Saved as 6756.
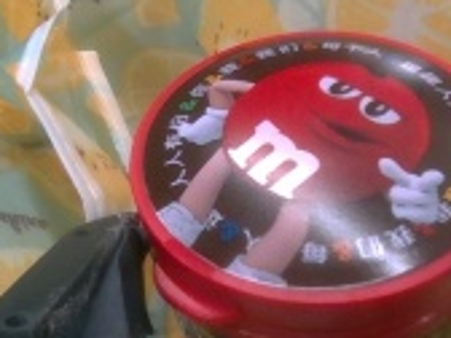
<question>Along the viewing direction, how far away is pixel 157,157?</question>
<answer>Roughly 3.3 in from the viewpoint.</answer>
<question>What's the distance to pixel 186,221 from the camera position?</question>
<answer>Around 3.1 in.</answer>
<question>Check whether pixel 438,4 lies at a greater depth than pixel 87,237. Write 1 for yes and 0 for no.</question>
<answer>1</answer>
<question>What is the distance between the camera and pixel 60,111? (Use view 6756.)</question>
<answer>6.1 in.</answer>
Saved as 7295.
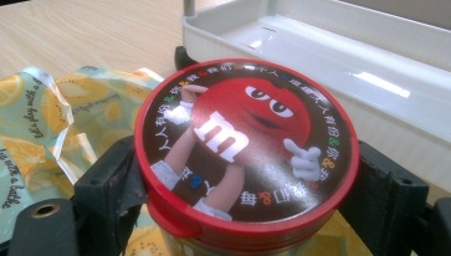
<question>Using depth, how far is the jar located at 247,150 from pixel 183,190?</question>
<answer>Approximately 0.8 in.</answer>
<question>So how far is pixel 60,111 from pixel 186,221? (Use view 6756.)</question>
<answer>That's roughly 3.5 in.</answer>
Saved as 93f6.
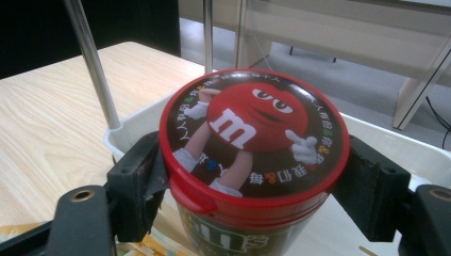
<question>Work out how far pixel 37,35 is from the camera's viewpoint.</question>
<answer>I'd estimate 32.8 in.</answer>
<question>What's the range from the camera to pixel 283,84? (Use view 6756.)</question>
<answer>3.5 in from the camera.</answer>
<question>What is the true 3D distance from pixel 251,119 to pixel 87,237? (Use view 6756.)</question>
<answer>It comes to 1.1 in.</answer>
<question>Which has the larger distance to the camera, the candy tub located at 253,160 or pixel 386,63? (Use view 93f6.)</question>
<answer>pixel 386,63</answer>
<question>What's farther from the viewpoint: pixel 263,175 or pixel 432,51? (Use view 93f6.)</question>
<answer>Pixel 432,51, it's more distant.</answer>
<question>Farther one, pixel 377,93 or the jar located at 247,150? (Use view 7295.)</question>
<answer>Pixel 377,93 is farther.</answer>
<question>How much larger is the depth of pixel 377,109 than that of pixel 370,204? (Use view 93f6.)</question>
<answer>It's 57.1 in farther away.</answer>
